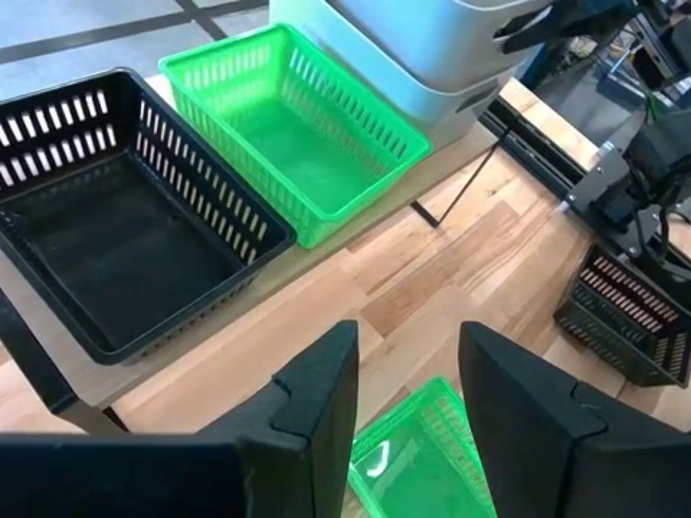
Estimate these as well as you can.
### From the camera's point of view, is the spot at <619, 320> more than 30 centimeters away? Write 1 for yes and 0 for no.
1

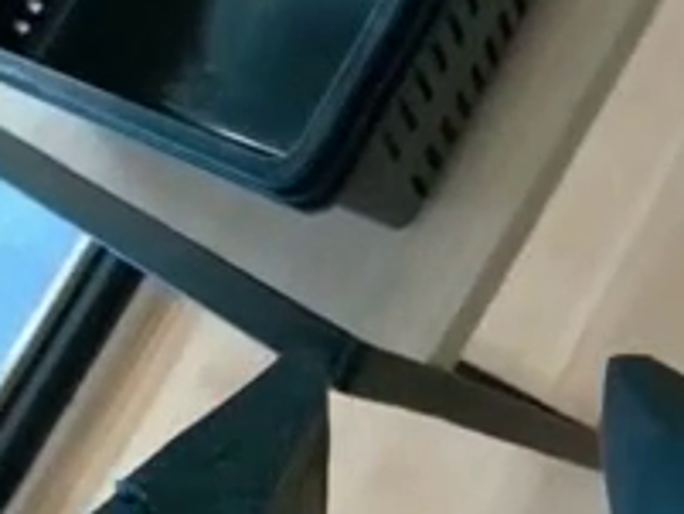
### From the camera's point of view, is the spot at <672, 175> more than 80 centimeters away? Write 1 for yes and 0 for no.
0

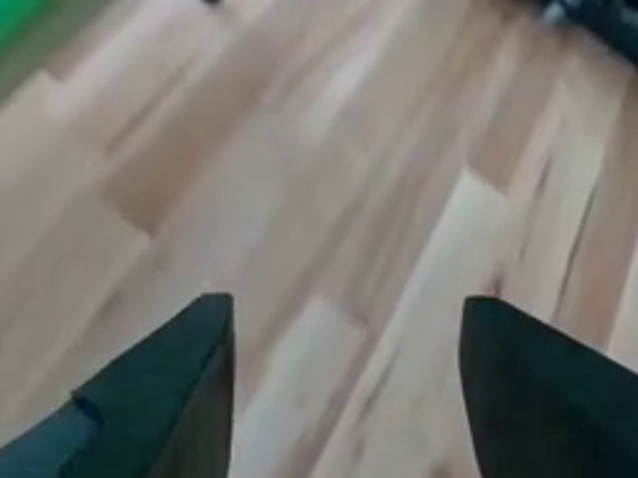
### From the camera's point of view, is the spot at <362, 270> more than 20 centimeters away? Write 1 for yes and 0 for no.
1

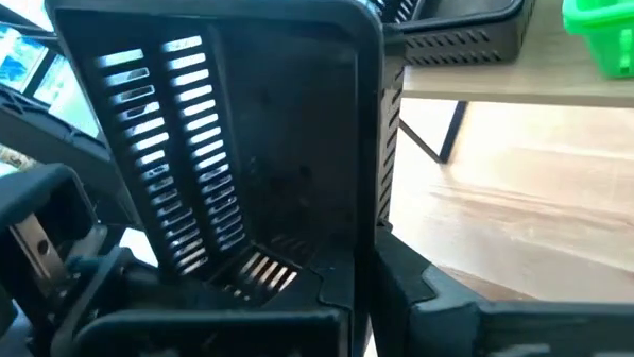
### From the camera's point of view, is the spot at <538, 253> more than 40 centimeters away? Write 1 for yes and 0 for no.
0

